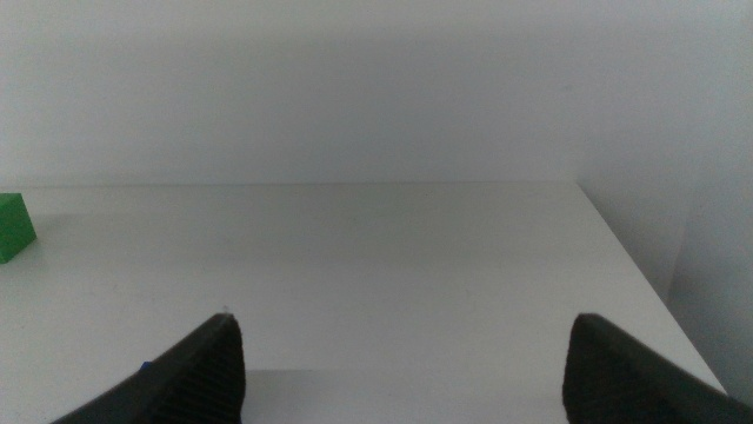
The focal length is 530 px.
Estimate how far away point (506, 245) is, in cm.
53.3
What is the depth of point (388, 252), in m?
0.520
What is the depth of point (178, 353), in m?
0.096
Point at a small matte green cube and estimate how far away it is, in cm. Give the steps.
Pixel: (17, 229)
Edge pixels: (18, 193), (18, 252)
Size in the image = 252 − 193 = 59 px
Real size ≈ 5.8 cm
Depth = focal length × real size ÷ size in the image = 530 × 5.8 ÷ 59 = 52.1 cm
